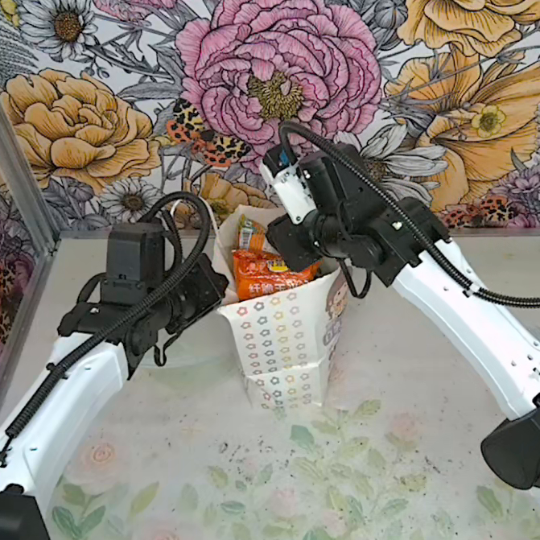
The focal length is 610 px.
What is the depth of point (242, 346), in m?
0.850
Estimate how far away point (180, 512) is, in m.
0.882
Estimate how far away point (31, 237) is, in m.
1.229
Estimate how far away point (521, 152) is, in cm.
113.5
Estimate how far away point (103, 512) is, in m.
0.881
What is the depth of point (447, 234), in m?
0.612
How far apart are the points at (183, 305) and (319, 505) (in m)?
0.375
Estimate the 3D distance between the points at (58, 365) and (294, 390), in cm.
45.4
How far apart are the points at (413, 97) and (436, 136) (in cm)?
9.2
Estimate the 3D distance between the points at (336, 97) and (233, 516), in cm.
69.2
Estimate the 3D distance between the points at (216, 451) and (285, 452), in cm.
10.7
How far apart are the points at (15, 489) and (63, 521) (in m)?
0.489
